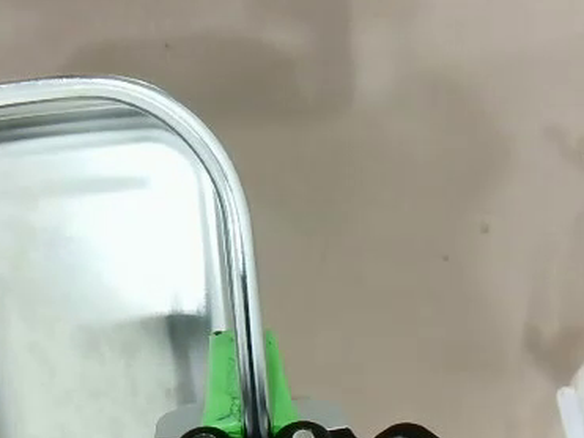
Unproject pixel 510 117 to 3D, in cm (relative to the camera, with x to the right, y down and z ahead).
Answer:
(11.4, -5.3, 28.0)

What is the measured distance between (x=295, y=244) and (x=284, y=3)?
12.6 cm

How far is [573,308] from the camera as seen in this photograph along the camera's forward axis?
0.296 metres

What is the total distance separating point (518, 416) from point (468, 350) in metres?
0.058

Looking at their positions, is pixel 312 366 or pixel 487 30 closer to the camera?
pixel 487 30

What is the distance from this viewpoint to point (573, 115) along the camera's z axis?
27.7 cm

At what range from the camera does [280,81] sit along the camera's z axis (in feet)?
0.942

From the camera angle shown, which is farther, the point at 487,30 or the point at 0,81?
the point at 0,81

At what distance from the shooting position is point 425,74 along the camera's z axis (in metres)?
0.280

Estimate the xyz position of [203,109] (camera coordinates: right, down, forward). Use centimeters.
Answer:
(-4.6, -5.7, 29.3)

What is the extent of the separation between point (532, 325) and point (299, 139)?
165mm

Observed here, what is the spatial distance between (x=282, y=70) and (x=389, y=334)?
0.152m

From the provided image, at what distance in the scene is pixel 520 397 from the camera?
30.8cm

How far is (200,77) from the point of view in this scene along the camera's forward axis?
0.290 m

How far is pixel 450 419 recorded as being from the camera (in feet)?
1.029

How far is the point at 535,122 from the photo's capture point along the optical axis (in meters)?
0.280

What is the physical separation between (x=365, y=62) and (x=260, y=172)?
0.079 metres

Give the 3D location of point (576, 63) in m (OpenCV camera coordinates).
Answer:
(0.152, -0.084, 0.272)

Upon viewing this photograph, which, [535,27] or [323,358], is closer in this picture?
[535,27]

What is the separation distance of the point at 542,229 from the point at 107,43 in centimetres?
25.5

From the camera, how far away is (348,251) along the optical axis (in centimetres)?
30.1
